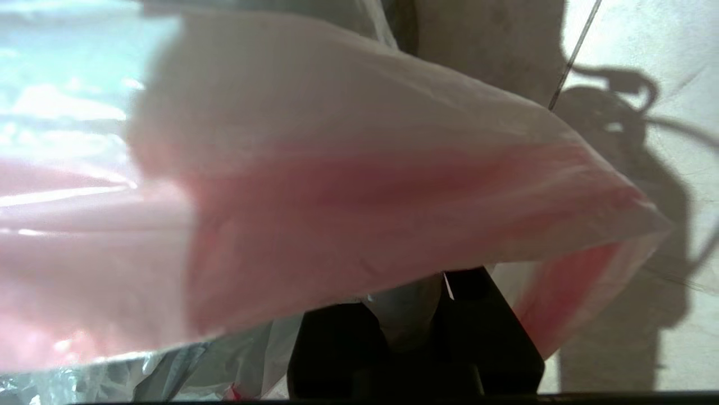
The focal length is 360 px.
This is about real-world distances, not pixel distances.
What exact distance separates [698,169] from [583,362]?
0.201 metres

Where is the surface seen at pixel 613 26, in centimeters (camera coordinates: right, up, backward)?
(16.4, 11.5, -23.1)

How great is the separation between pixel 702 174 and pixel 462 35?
194 millimetres

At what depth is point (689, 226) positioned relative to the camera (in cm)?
26.0

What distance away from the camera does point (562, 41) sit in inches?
9.69

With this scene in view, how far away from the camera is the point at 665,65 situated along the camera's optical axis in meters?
0.232

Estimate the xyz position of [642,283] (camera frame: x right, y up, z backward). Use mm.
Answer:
(229, -65, -289)

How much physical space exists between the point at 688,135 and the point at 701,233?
7.3 centimetres

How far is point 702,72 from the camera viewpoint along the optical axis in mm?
226

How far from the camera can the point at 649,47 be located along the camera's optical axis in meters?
0.230

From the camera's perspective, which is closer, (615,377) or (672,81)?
(672,81)

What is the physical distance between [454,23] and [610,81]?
0.379 feet

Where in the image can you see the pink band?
(360,198)

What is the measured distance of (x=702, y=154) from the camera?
244 mm

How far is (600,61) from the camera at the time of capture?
0.797 feet

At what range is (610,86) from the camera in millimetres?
247
